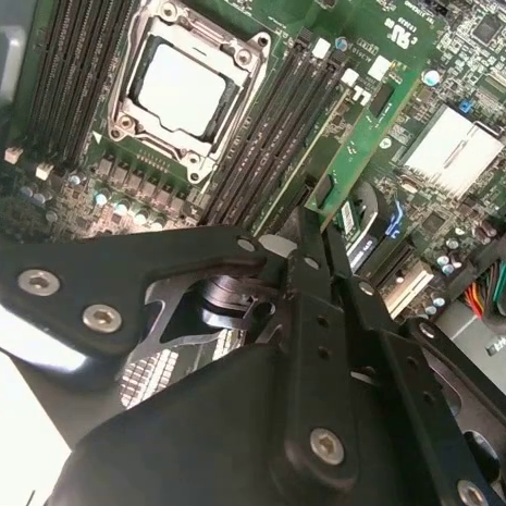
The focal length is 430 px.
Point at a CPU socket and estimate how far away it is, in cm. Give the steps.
Position in the image: (190, 78)
Edge pixels: (120, 69), (245, 113)
Size in pixels = √((245 − 120)² + (113 − 69)²) = 133 px
Physical size ≈ 7.7 cm
Distance = focal length × physical size ÷ size in pixels = 430 × 7.7 ÷ 133 = 24.9 cm
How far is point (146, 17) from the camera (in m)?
0.236
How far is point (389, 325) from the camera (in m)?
0.119
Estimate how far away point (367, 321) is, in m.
0.114
